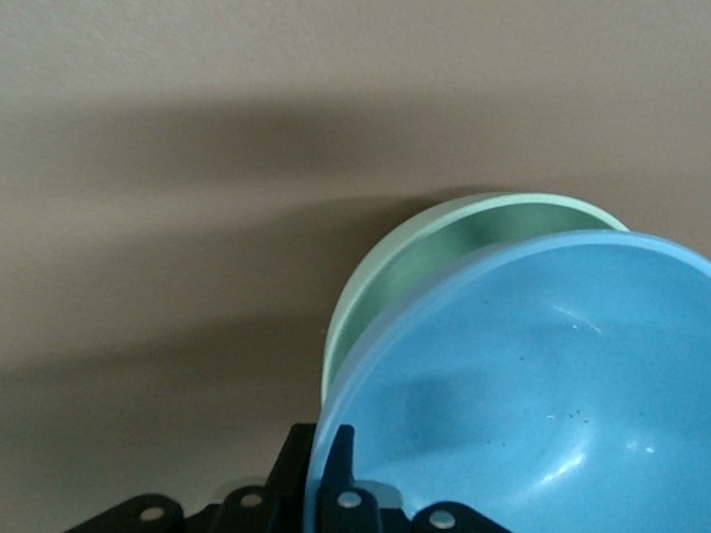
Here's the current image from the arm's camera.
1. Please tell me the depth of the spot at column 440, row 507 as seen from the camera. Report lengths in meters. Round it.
0.11
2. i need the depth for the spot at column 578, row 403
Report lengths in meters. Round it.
0.18
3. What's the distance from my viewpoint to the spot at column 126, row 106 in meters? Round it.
0.19
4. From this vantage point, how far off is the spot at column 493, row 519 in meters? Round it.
0.19
